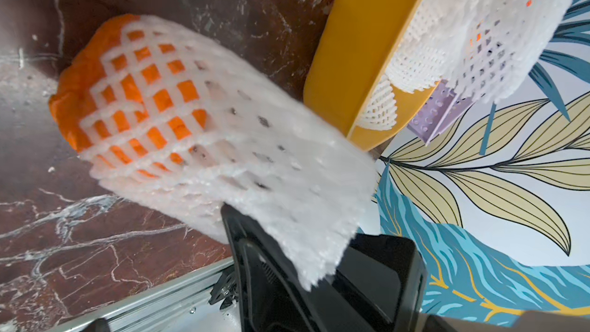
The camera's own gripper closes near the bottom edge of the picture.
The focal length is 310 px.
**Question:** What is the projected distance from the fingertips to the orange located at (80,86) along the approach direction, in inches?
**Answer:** Approximately 2.1in

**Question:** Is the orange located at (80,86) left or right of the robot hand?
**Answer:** Left

